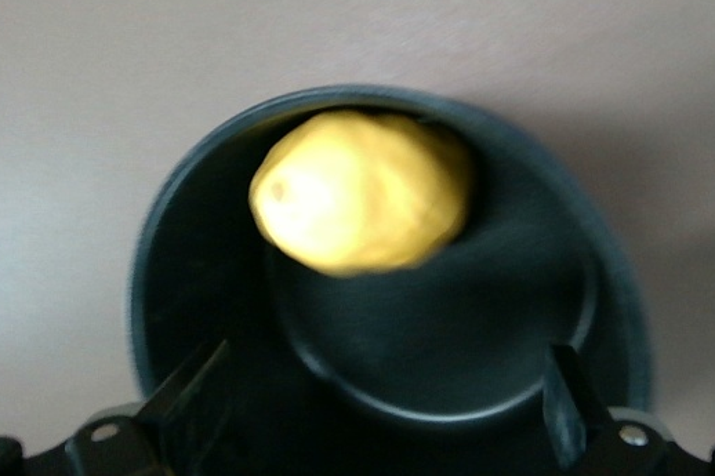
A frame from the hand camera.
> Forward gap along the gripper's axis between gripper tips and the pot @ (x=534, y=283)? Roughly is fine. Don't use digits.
two inches
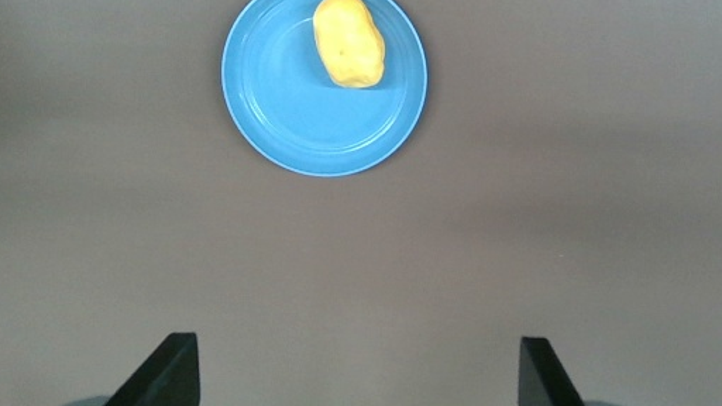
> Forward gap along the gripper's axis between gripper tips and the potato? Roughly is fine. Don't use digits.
fourteen inches
